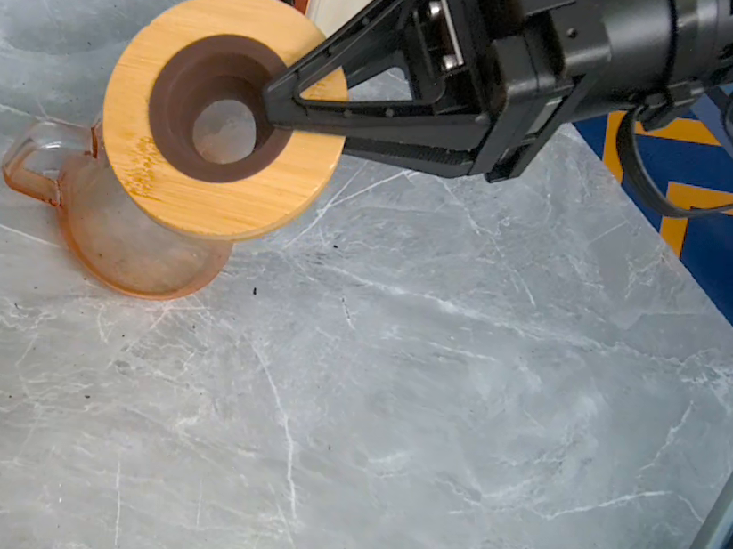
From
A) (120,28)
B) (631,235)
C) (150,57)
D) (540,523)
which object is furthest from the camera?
(631,235)

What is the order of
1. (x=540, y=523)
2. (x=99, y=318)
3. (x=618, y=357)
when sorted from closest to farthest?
(x=99, y=318), (x=540, y=523), (x=618, y=357)

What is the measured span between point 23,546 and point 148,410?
8.1 cm

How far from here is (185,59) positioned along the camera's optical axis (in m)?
0.234

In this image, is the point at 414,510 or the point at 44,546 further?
the point at 414,510

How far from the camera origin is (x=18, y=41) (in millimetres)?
323

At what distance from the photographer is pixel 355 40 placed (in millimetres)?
234

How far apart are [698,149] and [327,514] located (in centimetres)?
50.0

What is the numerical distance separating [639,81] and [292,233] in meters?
0.204

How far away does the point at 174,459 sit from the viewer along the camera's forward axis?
0.939 feet

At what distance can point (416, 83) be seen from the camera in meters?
0.257

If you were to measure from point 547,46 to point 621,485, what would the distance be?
1.111 feet

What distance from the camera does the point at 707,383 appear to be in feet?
1.854

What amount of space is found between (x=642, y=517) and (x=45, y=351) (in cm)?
39.4

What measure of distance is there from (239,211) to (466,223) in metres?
0.280

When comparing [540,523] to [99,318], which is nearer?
[99,318]

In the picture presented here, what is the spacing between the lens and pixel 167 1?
1.330 feet

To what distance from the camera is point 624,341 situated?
1.735 ft

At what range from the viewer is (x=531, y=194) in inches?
21.39

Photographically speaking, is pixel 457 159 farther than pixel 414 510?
No

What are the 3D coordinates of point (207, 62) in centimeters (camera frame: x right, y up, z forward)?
(-6.5, 8.2, 23.7)

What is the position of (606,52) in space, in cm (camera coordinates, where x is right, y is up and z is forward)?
(6.6, 6.1, 20.3)

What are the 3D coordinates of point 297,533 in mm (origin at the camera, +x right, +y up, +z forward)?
(-37, -123, 311)
